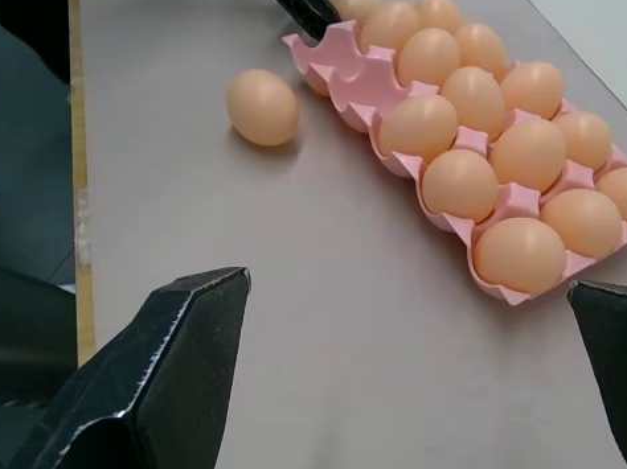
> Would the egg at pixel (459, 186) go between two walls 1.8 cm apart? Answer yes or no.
No.
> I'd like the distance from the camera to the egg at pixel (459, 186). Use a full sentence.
In this image, the depth of the egg at pixel (459, 186) is roughly 25.7 cm.
